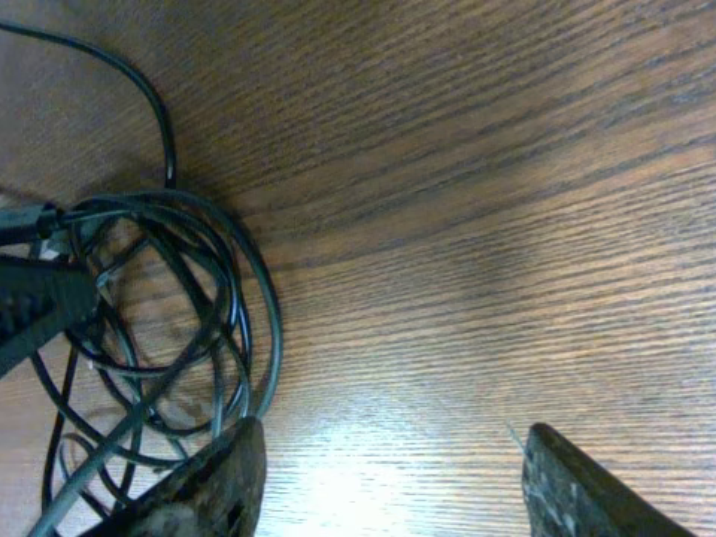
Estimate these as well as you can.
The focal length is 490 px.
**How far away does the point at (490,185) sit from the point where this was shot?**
Estimated at 12 centimeters.

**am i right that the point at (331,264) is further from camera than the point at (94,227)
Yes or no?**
no

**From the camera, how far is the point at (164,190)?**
Roughly 17 centimeters.

